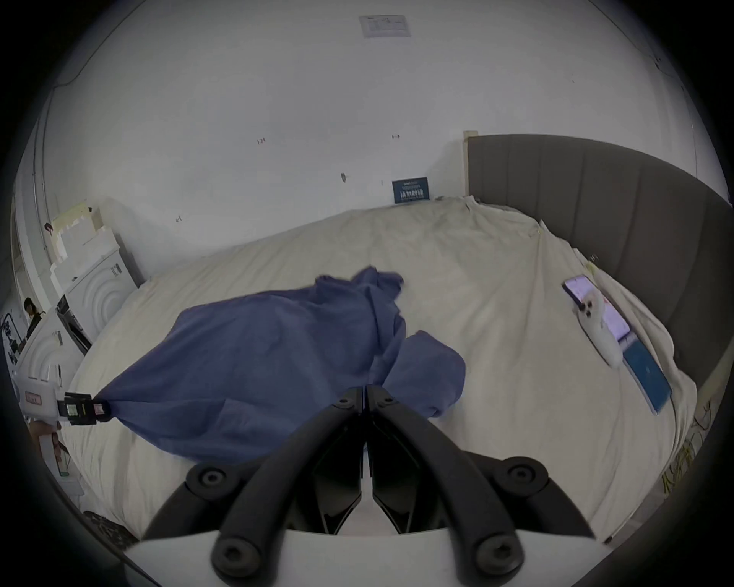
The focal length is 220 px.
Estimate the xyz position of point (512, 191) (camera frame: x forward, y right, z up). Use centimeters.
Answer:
(56.6, 48.4, 34.1)

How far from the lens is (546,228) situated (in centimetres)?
44.9

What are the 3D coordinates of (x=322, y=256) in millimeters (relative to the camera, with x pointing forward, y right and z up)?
(596, -127, 105)

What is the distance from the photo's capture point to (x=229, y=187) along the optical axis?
86.5 cm

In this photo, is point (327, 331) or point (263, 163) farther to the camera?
point (263, 163)

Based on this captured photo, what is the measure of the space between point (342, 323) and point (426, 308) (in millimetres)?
141

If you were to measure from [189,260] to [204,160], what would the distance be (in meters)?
0.62

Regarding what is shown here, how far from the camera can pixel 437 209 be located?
2.495 feet

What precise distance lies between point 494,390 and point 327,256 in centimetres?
50.9

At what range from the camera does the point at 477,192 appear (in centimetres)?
79.3

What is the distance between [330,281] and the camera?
395 mm

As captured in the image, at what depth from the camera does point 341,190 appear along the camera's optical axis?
37.71 inches

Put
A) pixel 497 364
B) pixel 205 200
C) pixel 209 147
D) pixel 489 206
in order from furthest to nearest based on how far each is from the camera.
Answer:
pixel 205 200 → pixel 209 147 → pixel 489 206 → pixel 497 364

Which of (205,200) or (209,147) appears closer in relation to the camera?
(209,147)

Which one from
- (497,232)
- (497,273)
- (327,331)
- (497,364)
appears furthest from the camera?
(497,232)

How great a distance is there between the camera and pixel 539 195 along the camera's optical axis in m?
0.45

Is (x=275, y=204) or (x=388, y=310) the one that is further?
(x=275, y=204)

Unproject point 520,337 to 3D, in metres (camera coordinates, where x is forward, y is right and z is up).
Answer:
(0.261, 0.222, -0.063)

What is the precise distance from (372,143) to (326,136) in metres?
0.21

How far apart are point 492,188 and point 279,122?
95.9 cm

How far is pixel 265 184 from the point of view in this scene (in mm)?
892

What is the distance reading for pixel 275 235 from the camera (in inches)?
36.36

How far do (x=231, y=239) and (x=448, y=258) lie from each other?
1.11m
